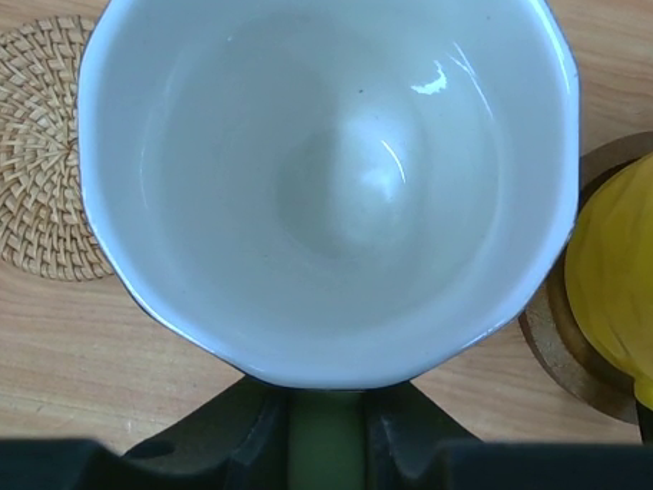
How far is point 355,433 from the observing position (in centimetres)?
9.7

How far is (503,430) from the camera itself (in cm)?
20.6

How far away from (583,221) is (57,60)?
19.9cm

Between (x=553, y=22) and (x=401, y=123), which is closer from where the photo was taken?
(x=553, y=22)

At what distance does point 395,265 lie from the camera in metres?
0.11

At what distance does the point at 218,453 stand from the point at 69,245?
16.3 cm

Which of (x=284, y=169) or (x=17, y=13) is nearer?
(x=284, y=169)

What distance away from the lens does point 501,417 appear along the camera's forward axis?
20.6cm

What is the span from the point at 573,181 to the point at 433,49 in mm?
38

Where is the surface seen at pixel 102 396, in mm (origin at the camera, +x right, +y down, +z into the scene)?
(-85, 58, 213)

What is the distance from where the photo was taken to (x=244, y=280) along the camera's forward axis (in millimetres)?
105

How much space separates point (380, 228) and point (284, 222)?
2.0 centimetres

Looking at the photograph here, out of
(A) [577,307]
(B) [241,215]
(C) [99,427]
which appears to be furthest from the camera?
(C) [99,427]

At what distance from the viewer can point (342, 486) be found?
9.2cm

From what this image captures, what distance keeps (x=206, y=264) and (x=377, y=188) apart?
0.04 meters

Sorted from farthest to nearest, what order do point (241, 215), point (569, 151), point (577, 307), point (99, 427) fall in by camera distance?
point (99, 427) > point (577, 307) > point (241, 215) > point (569, 151)

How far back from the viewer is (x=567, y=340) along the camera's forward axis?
0.20 m

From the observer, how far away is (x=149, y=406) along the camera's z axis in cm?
21.2

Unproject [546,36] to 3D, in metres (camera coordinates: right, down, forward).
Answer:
(0.036, -0.034, 0.090)

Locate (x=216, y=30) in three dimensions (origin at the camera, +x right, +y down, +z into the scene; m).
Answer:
(-0.020, -0.039, 0.105)

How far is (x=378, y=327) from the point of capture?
0.10m

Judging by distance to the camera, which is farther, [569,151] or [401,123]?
[401,123]

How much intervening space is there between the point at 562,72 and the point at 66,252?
184mm
